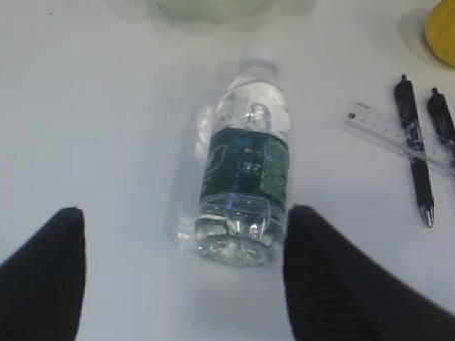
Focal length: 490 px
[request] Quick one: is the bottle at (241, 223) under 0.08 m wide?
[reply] Yes.
